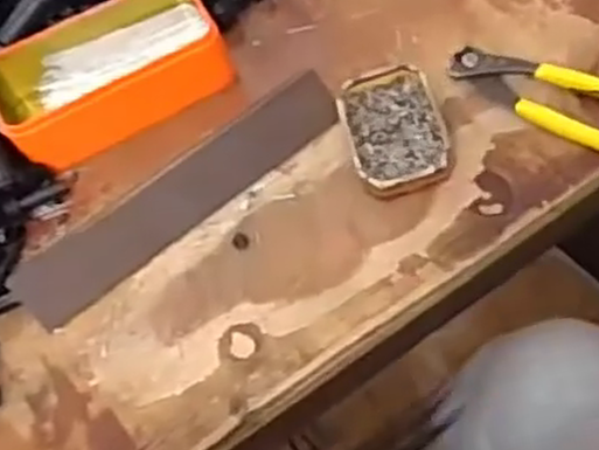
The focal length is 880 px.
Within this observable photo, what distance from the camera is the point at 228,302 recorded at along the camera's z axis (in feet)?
1.775

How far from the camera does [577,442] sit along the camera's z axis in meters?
0.513

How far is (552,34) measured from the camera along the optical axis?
575mm

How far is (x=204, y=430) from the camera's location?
19.87 inches

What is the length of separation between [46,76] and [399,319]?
0.300 metres

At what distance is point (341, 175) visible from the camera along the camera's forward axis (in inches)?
21.98

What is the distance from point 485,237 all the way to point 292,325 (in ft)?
0.400

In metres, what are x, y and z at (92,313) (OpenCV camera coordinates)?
(-0.115, 0.050, 0.561)

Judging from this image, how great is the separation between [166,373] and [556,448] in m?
0.229

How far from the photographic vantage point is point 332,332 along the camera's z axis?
1.687ft

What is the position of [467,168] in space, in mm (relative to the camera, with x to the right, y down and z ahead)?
(105, -35, 542)

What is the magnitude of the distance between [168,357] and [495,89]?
0.255 meters

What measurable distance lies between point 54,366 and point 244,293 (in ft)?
0.360

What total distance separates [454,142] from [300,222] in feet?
0.358

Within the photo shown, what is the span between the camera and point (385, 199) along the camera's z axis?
546mm

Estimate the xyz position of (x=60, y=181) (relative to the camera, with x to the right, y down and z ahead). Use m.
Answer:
(-0.147, -0.030, 0.614)

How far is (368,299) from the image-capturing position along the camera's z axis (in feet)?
1.700

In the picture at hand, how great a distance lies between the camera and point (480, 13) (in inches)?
23.40
